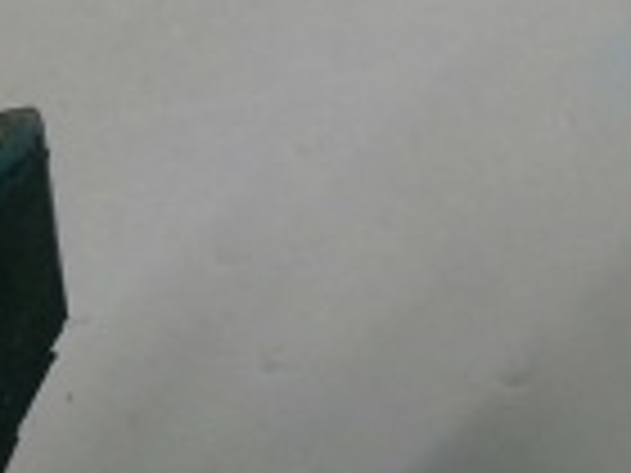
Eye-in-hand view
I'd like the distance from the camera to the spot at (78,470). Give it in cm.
around 14.7 cm
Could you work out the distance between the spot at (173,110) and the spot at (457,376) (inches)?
around 2.9 in
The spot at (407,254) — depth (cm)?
around 15.5 cm
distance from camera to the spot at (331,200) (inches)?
around 6.4 in
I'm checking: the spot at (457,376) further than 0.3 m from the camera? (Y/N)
N
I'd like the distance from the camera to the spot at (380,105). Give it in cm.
around 17.2 cm
